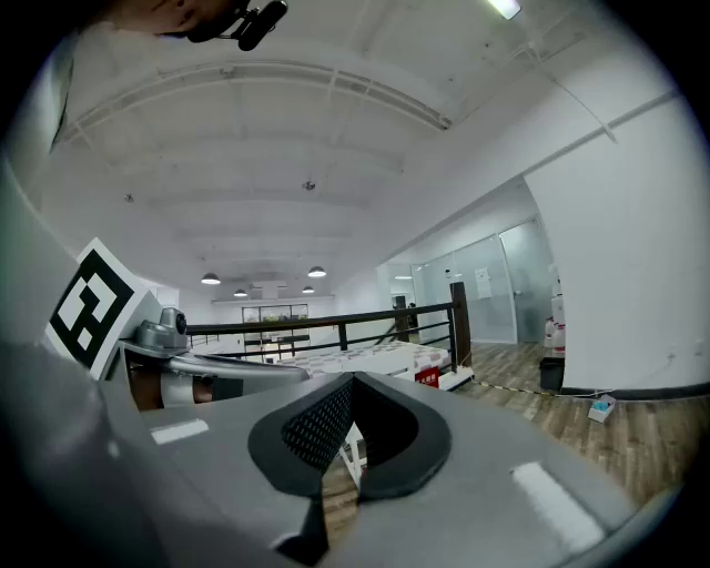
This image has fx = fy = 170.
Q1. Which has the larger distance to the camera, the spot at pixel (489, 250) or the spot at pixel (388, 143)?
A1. the spot at pixel (489, 250)

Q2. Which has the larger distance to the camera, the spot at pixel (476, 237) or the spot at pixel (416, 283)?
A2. the spot at pixel (416, 283)

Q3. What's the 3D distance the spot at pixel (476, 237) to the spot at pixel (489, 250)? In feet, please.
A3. 1.4 feet

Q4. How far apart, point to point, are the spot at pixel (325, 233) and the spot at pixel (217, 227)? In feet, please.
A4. 9.6 feet

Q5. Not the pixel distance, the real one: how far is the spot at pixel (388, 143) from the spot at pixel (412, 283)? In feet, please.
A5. 12.5 feet

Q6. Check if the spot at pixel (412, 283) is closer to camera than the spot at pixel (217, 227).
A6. no

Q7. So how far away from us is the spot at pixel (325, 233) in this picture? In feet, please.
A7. 15.5 feet

